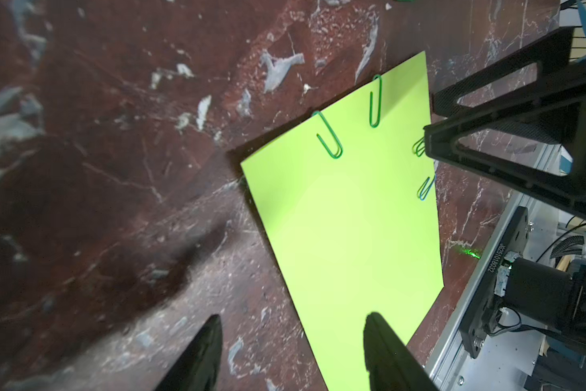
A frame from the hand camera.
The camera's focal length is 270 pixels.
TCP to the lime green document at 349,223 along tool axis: 7.0 cm
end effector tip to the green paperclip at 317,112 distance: 8.8 cm
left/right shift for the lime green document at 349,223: 3.3 cm right
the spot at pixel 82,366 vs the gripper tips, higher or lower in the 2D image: lower
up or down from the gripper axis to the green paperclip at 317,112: up
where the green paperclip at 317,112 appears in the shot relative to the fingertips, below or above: above
